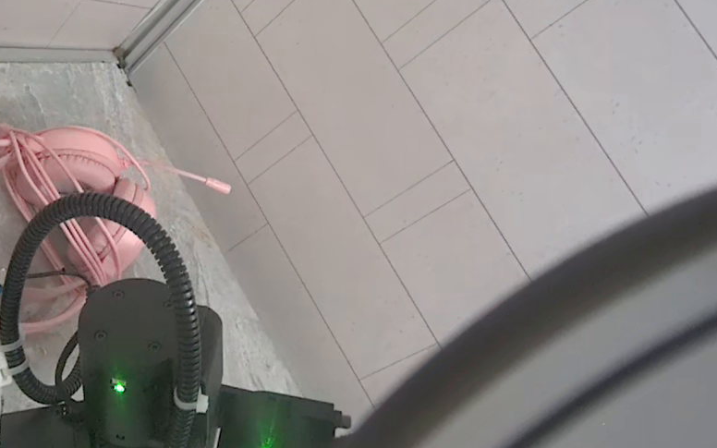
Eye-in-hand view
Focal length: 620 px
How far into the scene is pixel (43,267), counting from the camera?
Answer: 21.9 in
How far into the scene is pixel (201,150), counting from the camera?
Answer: 35.4 in
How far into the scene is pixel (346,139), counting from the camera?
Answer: 32.6 in
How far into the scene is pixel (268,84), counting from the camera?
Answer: 33.3 in
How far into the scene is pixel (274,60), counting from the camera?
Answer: 32.9 in
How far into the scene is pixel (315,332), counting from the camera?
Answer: 35.3 in
